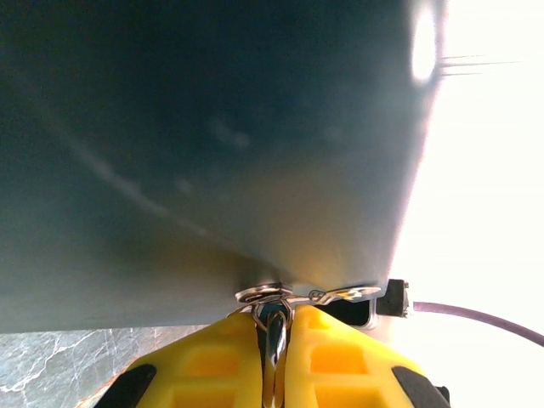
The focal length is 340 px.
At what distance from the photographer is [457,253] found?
25.52 inches

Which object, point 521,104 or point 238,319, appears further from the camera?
point 521,104

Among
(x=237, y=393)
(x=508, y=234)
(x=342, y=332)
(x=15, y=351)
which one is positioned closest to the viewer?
(x=237, y=393)

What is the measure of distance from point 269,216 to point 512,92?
2.657ft

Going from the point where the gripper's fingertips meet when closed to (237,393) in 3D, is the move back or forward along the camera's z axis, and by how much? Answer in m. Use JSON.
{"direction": "back", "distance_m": 0.038}

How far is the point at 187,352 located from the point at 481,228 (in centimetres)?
71.9

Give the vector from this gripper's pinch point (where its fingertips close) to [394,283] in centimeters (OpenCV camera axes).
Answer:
(7.7, 1.4, 11.2)

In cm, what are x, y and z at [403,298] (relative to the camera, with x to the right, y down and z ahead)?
(8.2, 5.7, 20.1)

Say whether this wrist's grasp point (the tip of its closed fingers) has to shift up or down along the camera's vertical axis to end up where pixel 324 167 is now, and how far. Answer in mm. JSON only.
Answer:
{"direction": "up", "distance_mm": 41}

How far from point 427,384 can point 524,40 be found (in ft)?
2.625

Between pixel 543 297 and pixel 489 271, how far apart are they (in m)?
0.092

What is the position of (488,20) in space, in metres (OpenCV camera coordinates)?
(0.393, -0.328, 0.590)

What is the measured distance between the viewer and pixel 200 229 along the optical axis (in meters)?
0.068

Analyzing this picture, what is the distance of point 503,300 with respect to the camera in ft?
2.006

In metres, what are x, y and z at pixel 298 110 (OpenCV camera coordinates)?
(0.004, -0.014, 0.048)

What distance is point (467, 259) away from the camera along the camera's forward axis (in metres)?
0.641

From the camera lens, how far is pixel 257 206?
0.064m

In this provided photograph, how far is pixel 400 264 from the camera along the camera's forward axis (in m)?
0.677

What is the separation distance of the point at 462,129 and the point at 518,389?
478mm

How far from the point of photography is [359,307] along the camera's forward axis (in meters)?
0.204

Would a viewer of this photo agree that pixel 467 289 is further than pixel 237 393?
Yes

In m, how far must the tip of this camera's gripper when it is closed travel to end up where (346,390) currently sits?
0.038

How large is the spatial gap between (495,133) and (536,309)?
34.0 centimetres

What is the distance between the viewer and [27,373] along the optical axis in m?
0.115

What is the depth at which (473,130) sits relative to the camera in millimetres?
678

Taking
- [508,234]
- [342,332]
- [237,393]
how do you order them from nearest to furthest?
[237,393]
[342,332]
[508,234]

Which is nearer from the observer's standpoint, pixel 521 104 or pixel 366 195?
pixel 366 195
